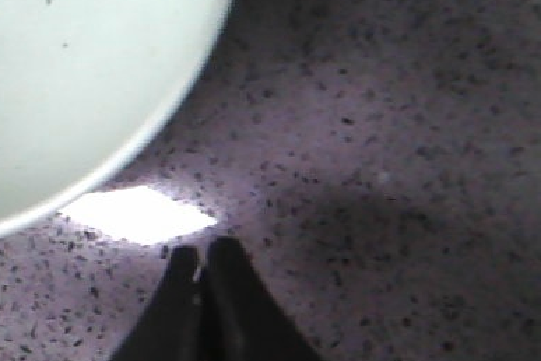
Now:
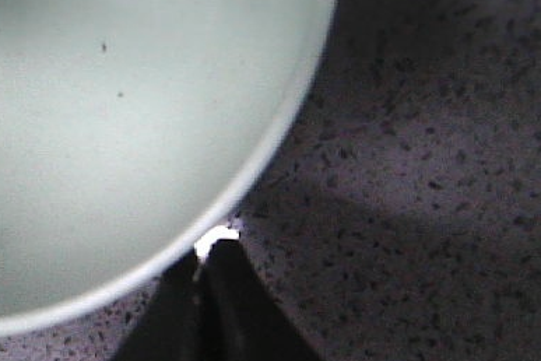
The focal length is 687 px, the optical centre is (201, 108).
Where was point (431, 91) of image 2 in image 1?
[344, 36]
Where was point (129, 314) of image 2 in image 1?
[72, 244]
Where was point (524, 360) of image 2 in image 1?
[426, 274]
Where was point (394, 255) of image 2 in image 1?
[311, 184]
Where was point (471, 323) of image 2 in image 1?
[379, 243]
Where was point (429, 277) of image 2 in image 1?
[342, 203]
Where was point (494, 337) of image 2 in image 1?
[399, 255]
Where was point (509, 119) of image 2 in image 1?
[412, 59]
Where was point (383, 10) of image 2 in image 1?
out of view
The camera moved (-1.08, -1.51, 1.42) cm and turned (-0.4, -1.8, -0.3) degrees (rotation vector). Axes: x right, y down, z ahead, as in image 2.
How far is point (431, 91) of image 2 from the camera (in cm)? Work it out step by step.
Match in image 1: (344, 36)
Lens distortion: small
With the camera's turn undone = (344, 36) rotated by (0.4, 1.8, 0.3) degrees = (367, 31)
Parallax in x = 367 - 431 = -64 px
Pixels from centre = 367 - 201 = 166 px
Depth = (focal length * move right - pixels from centre * move ahead) / parallax = (687 * (-1.08) - 166 * 1.42) / (-64) = (-741.96 - 235.72) / (-64) = -977.68 / (-64) = 15.3 cm
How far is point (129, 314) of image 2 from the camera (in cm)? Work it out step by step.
Match in image 1: (72, 244)
Lens distortion: small
With the camera's turn undone = (72, 244) rotated by (0.4, 1.8, 0.3) degrees = (94, 238)
Parallax in y = 238 - 314 = -76 px
Pixels from centre = 238 - 108 = 130 px
Depth = (focal length * move down - pixels from centre * move ahead) / parallax = (687 * (-1.51) - 130 * 1.42) / (-76) = (-1037.37 - 184.6) / (-76) = -1221.97 / (-76) = 16.1 cm
